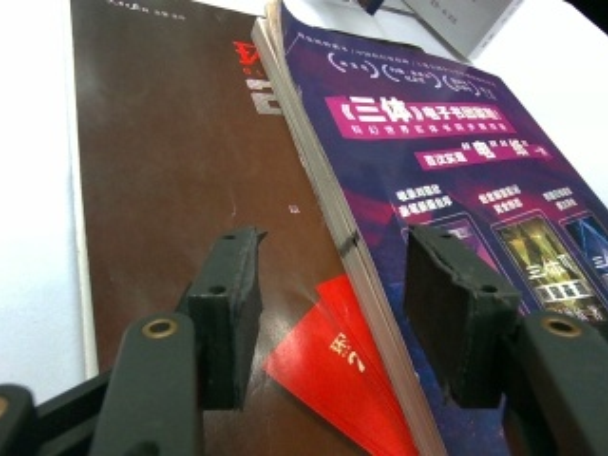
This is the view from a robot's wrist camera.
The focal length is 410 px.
1. Which is further off, the point at (84, 202) or the point at (4, 65)?
The point at (4, 65).
2. 20 cm — is the point at (227, 162) closer than that to the camera?
Yes.
3. Need depth of the point at (116, 168) from the camera. In centimeters, please.
11.8 cm.
4. How far off is the point at (120, 128) from the point at (4, 65)? In centimeters, please.
4.7 cm.
5. How far is the point at (120, 128) from where the picture was taken? In centimeters, please.
12.6 cm.
6. Which is at less depth: the point at (29, 358) or the point at (379, 352)?
The point at (29, 358).
